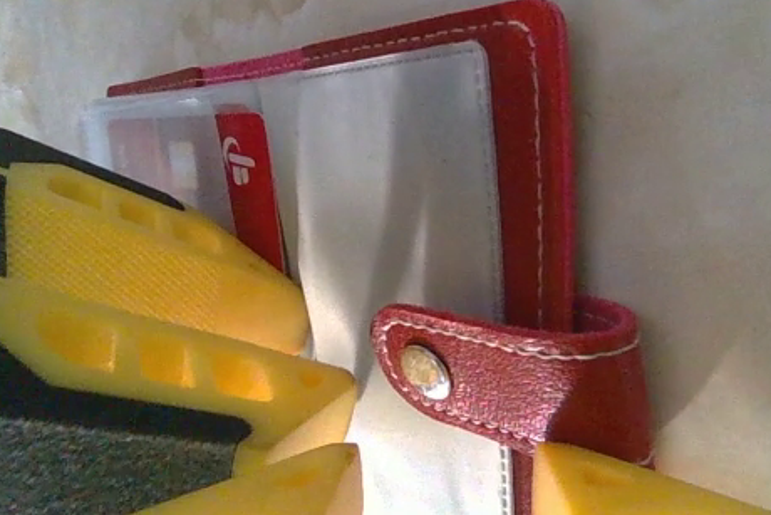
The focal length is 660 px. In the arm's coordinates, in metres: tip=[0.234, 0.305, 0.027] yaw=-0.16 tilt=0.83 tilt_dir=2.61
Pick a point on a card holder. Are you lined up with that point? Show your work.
Card holder: pixel (535, 363)
Spot straight below the gripper: (485, 456)
Error right in the picture ≈ 0.011 m
Error up in the picture ≈ 0.018 m
Picture right, in the arm's axes = (cos(yaw), sin(yaw)) = (cos(-0.16), sin(-0.16)) = (0.987, -0.159)
Picture up, in the arm's axes = (-sin(yaw), cos(yaw)) = (0.159, 0.987)
Move = error right × picture right + error up × picture up = 0.011 × (0.987, -0.159) + 0.018 × (0.159, 0.987) = (0.014, 0.016) m
Target = tip + move = (0.234, 0.305) + (0.014, 0.016) = (0.248, 0.321) m
Distance to move = √(0.014² + 0.016²) = 0.021 m
Lined up (within 0.02 m)? 0.021 ≥ 0.02, so no
